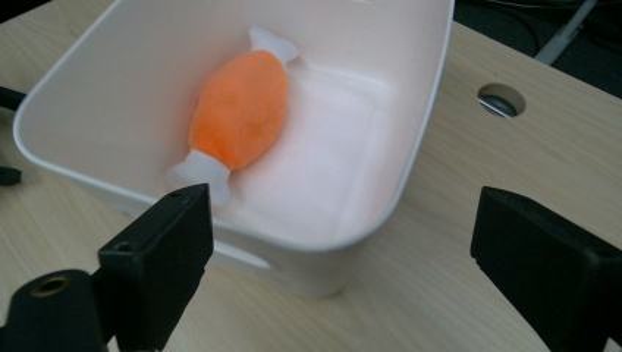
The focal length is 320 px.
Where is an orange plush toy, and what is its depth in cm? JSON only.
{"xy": [238, 119], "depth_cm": 26.4}
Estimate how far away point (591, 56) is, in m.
1.412
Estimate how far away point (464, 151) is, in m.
0.310
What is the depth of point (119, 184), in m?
0.209
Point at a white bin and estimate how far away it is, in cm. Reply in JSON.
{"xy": [104, 113], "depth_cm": 19.8}
